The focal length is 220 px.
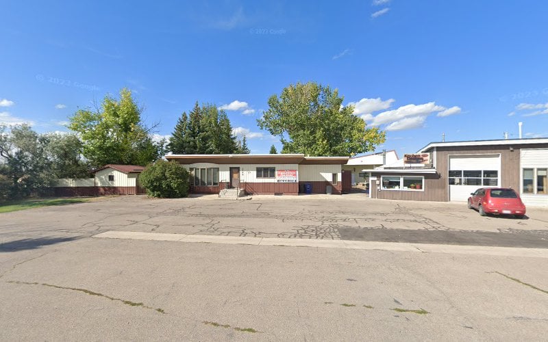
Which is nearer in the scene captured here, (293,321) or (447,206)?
(293,321)

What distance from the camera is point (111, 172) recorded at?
2302 centimetres

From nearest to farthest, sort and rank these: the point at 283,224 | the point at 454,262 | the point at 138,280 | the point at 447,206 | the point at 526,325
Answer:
1. the point at 526,325
2. the point at 138,280
3. the point at 454,262
4. the point at 283,224
5. the point at 447,206

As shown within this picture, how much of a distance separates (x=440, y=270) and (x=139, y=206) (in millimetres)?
16077

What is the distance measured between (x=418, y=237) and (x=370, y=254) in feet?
10.2

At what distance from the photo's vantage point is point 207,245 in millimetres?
6465

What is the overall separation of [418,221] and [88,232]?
535 inches

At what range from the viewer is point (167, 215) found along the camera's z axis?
445 inches

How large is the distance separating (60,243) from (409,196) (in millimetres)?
21212

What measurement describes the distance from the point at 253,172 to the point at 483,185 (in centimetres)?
1864

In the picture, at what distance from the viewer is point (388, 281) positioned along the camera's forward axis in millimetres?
4320

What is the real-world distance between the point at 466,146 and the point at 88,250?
2275cm

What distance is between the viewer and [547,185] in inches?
599

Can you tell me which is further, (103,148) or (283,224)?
(103,148)

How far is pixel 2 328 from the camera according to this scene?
2828 mm

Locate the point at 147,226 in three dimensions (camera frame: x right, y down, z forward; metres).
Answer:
(-5.11, 2.23, 8.99)

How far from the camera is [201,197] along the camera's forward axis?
2009cm

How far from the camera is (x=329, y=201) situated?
58.0ft

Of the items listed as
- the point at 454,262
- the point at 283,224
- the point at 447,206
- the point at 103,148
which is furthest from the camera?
the point at 103,148

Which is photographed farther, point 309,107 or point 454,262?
point 309,107

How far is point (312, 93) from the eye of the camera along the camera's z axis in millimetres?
32531

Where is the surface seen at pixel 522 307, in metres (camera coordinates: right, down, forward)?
(3.85, 2.11, 3.44)

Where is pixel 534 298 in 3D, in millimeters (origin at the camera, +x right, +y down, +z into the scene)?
(4355, 2135, 3717)
